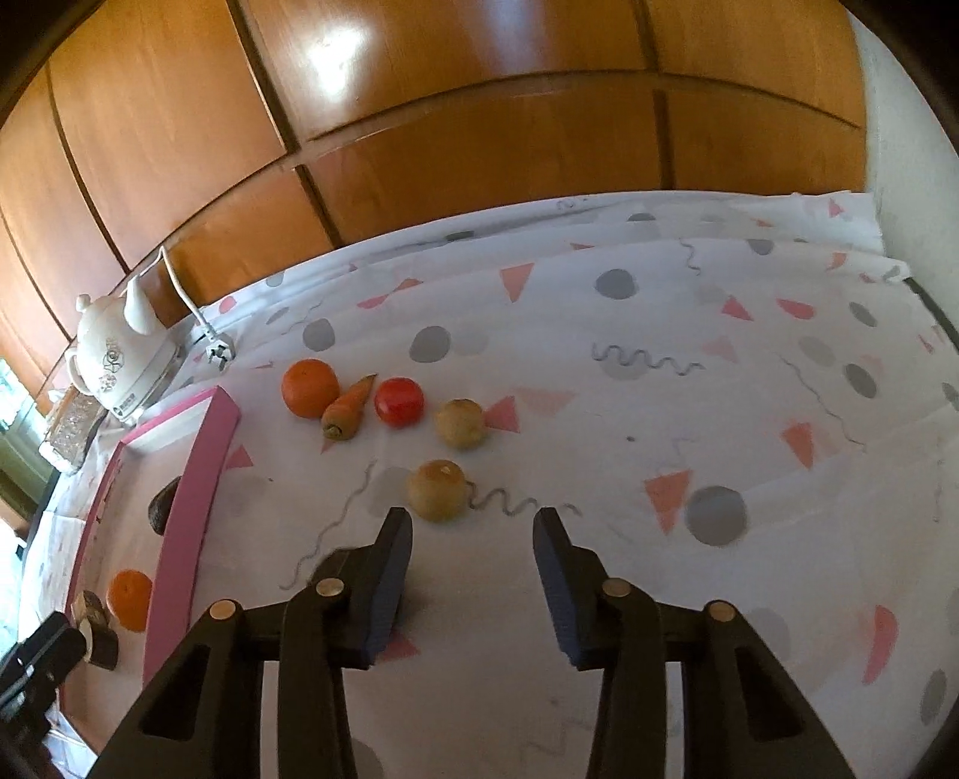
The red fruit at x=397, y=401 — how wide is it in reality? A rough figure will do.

3 centimeters

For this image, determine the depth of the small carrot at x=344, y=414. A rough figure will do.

21 centimeters

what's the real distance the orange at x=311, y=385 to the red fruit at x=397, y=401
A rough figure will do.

6 centimeters

